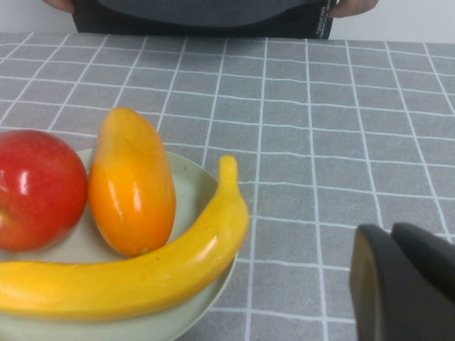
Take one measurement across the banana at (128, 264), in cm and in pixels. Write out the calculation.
Physical size ≈ 15.4 cm
Opposite edges: (21, 316), (246, 208)
Apparent size = √((246 − 21)² + (316 − 208)²) = 250 px
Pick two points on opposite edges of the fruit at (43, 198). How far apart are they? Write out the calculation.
Physical size ≈ 7.8 cm
Opposite edges: (43, 132), (43, 245)
Apparent size = 245 − 132 = 113 px
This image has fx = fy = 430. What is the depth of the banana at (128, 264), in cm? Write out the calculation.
Depth = focal length × physical size ÷ apparent size = 430 × 15.4 ÷ 250 = 26.5 cm
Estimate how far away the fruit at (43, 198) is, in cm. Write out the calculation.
Depth = focal length × physical size ÷ apparent size = 430 × 7.8 ÷ 113 = 29.7 cm
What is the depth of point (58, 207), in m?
0.282
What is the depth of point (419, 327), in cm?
6.3
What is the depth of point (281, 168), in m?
0.390
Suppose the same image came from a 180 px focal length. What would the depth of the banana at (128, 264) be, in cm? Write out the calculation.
Depth = focal length × physical size ÷ apparent size = 180 × 15.4 ÷ 250 = 11.1 cm
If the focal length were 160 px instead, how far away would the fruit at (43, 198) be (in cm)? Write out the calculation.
Depth = focal length × physical size ÷ apparent size = 160 × 7.8 ÷ 113 = 11.0 cm
